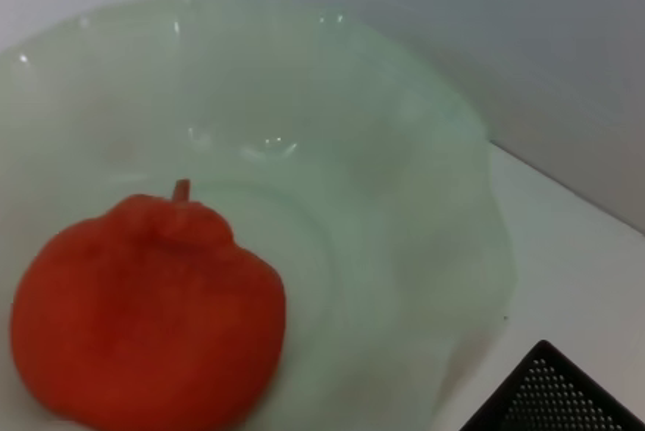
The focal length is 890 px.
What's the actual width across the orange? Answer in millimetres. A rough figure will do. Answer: 85
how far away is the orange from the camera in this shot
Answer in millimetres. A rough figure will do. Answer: 285
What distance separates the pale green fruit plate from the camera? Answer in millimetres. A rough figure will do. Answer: 389
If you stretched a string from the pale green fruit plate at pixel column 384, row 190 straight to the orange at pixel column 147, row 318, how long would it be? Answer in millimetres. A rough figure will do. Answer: 128
